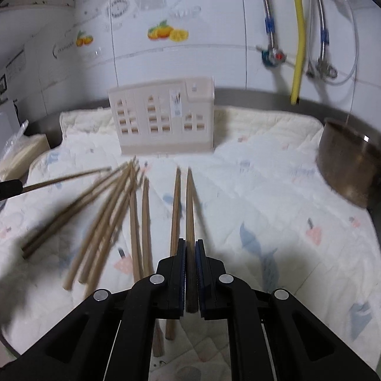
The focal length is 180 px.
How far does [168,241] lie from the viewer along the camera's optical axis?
0.185 meters

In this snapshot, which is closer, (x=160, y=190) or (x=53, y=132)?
(x=160, y=190)

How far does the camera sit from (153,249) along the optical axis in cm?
17.7

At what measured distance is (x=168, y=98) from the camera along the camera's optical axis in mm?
274

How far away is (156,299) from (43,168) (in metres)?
0.467

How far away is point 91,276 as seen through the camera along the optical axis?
0.484 ft

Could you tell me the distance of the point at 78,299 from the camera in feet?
0.415

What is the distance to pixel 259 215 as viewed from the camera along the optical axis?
207 mm

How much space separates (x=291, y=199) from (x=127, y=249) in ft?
0.728

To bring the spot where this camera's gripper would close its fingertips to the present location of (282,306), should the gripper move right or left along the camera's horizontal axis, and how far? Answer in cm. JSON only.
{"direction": "right", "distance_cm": 3.6}

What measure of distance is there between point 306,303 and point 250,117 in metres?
0.383

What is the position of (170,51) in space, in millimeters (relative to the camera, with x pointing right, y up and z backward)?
(-47, 337, -339)

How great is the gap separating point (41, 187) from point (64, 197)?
4.01 inches

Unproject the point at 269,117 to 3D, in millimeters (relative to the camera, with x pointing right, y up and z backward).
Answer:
(186, 175, -374)

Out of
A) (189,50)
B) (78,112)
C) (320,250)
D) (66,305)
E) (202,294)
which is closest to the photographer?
(202,294)

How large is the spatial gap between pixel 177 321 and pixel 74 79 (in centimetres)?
62.4

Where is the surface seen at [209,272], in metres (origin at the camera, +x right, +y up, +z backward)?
(0.009, -0.040, -0.083)

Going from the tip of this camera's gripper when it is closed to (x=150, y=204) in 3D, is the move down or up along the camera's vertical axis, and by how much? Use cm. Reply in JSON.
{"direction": "up", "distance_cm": 2.5}

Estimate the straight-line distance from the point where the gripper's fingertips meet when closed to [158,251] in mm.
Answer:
60

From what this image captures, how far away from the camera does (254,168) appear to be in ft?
0.954

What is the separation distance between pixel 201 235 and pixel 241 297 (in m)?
0.129

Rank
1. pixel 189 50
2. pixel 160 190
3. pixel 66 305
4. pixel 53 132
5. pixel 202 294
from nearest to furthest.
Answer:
pixel 202 294 < pixel 66 305 < pixel 160 190 < pixel 189 50 < pixel 53 132

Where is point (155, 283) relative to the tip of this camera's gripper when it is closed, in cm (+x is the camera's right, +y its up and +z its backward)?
(-1.4, 0.3, 5.7)

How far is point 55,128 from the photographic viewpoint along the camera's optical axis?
46.5 cm

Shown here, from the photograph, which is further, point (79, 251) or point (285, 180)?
point (285, 180)

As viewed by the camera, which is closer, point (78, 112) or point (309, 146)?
point (309, 146)

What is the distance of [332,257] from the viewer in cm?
14.5
